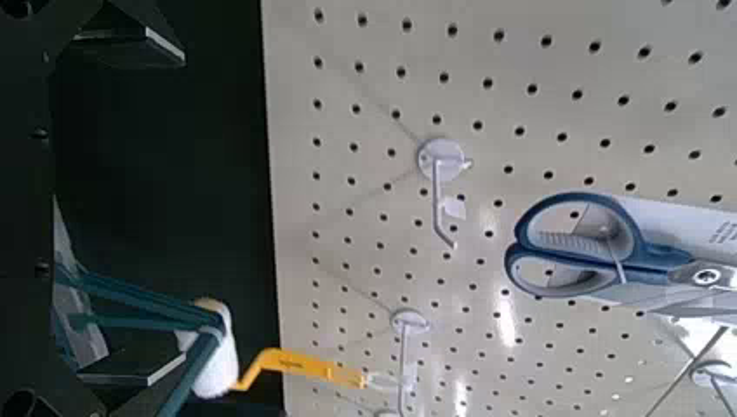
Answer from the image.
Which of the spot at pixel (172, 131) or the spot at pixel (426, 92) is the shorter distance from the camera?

spot at pixel (426, 92)

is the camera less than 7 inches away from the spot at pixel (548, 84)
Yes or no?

no

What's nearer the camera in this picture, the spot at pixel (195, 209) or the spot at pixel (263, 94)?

spot at pixel (263, 94)

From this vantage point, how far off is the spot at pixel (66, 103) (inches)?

12.4

